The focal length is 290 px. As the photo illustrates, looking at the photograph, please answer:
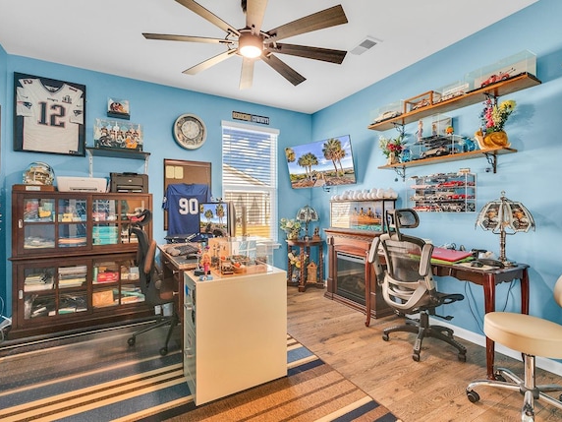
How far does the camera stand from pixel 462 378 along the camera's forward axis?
2165 millimetres

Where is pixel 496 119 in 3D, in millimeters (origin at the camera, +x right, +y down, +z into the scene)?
(1835, -778, 2439)

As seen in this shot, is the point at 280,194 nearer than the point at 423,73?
No

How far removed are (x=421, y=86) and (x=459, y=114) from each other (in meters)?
0.60

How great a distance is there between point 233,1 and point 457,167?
260 cm

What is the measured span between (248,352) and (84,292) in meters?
2.22

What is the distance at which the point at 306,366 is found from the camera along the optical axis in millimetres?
2326

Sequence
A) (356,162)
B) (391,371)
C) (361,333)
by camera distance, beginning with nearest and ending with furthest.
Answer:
1. (391,371)
2. (361,333)
3. (356,162)

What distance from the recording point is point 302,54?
2.24 metres

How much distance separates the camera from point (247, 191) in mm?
4646

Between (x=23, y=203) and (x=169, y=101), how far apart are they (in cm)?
207

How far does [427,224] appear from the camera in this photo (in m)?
3.27

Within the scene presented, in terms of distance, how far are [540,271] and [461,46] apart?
2241 mm

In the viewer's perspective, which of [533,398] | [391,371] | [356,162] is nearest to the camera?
[533,398]

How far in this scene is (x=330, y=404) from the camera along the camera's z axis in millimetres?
1876

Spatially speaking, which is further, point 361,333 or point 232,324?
point 361,333

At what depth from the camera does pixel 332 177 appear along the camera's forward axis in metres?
4.40

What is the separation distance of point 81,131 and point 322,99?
131 inches

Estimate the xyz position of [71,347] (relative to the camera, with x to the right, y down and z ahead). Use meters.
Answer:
(-1.94, 1.26, 2.67)

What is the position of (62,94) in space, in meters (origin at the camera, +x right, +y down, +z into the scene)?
(-2.55, -1.35, 3.36)

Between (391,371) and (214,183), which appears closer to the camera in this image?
(391,371)

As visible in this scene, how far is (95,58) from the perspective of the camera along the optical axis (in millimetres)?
3222

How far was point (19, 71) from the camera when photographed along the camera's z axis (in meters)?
3.16
